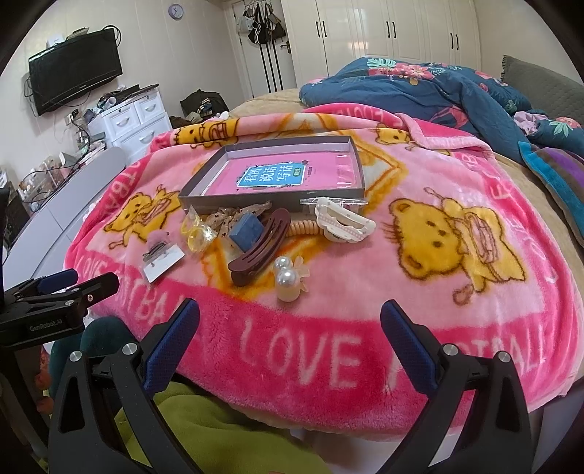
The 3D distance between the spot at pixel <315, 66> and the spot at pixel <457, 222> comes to 2.69 m.
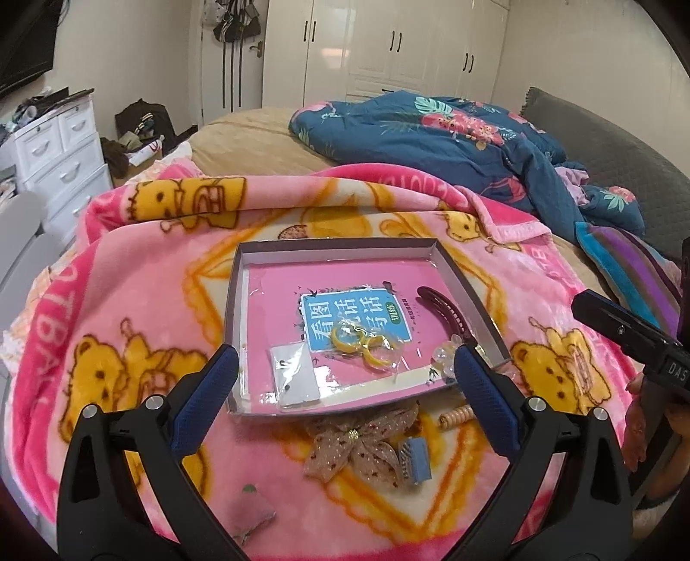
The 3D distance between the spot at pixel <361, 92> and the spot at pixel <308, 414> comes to 2.67 m.
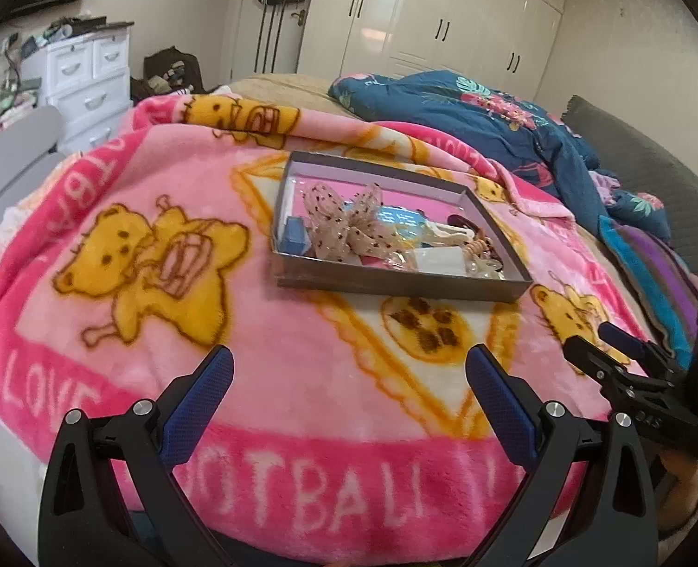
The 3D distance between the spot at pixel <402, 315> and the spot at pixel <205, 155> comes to 0.37 m.
